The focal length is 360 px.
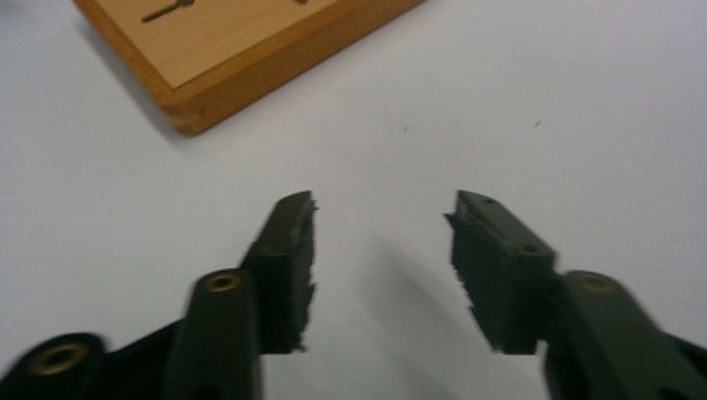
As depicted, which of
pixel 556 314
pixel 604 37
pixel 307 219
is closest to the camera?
pixel 556 314

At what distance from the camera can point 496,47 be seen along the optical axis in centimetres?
19.5

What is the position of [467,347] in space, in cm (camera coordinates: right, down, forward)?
(3.9, 5.0, 12.1)

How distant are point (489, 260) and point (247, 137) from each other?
0.413 feet

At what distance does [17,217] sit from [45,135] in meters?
0.043

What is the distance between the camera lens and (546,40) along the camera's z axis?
197 mm

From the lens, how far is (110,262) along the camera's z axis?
0.449 ft

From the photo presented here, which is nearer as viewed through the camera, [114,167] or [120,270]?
[120,270]

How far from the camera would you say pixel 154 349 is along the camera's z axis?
6.2cm

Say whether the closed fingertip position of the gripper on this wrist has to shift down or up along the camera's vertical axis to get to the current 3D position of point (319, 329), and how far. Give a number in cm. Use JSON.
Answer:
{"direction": "down", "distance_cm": 3.8}

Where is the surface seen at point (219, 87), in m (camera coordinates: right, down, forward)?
(-0.057, -0.048, 0.154)

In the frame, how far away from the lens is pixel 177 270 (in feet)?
0.443

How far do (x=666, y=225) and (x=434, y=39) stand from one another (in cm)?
13.8

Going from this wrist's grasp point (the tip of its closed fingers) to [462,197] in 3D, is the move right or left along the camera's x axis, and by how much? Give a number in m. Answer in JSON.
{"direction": "right", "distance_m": 0.019}

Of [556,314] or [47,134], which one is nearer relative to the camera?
[556,314]

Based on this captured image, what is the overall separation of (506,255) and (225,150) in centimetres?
13.2

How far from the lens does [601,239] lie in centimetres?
14.0

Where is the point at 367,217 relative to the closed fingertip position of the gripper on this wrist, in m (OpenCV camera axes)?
(-0.003, 0.001, 0.033)

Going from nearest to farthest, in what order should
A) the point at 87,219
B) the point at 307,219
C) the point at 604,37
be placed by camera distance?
the point at 307,219, the point at 87,219, the point at 604,37

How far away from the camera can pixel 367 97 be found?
0.177 metres

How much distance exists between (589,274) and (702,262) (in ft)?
0.359

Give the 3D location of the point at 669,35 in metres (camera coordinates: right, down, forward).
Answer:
(0.173, -0.090, 0.197)

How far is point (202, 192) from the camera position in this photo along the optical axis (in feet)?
0.500

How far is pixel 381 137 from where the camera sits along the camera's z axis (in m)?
0.165

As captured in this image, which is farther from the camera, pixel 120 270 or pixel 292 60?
pixel 292 60

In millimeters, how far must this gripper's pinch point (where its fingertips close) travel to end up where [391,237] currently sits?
31
